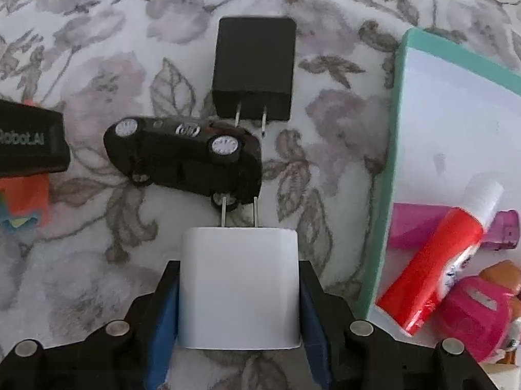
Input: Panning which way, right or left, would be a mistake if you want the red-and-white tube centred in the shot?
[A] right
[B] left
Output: B
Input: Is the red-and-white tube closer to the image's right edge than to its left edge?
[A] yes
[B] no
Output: A
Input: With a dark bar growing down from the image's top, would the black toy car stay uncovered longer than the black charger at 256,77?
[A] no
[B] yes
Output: B
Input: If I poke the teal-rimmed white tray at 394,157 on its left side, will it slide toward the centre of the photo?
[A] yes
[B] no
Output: B
